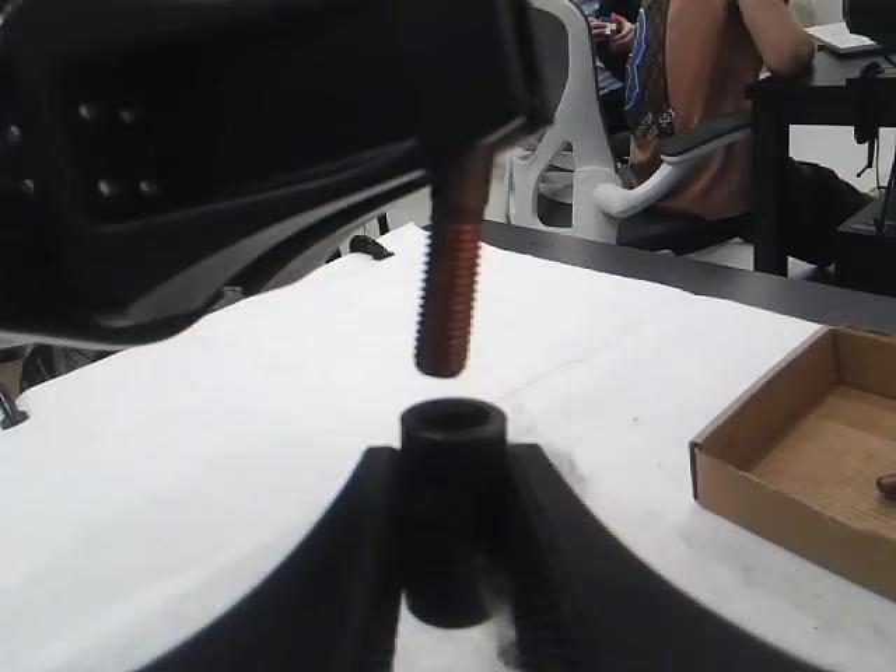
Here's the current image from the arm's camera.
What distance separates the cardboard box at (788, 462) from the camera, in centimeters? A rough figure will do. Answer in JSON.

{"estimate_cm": 39}

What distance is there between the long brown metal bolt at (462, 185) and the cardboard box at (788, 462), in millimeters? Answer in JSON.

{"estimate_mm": 363}

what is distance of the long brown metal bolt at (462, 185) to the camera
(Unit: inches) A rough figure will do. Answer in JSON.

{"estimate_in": 4}

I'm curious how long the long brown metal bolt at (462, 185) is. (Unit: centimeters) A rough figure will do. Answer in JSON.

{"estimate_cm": 4}

